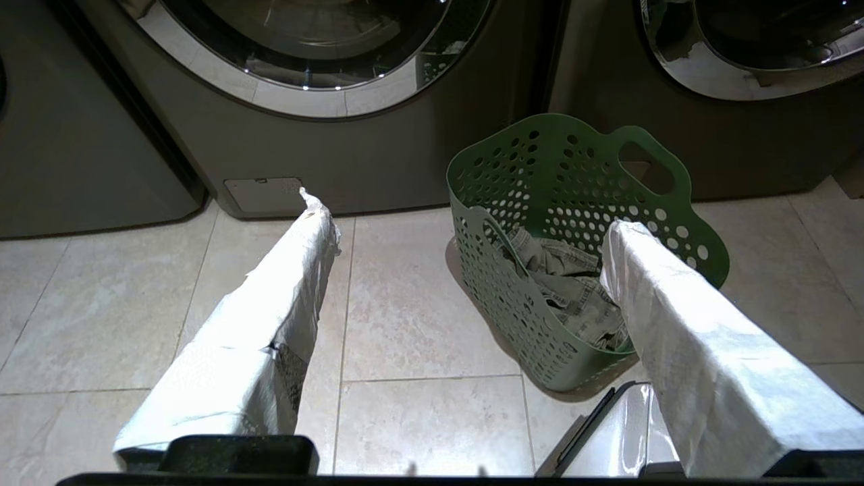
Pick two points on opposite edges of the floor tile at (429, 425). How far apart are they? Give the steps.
Physical size ≈ 32.4 cm
Opposite edges: (339, 425), (526, 425)
Size in the image = 526 - 339 = 187 px
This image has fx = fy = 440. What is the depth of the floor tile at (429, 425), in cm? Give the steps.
Distance from the camera = focal length · physical size / size in the image = 440 · 32.4 / 187 = 76.2 cm
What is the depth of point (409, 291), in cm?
89.6
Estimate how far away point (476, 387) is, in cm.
78.3
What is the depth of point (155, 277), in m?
0.942
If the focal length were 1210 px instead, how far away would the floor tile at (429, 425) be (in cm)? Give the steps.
Distance from the camera = focal length · physical size / size in the image = 1210 · 32.4 / 187 = 209.6 cm
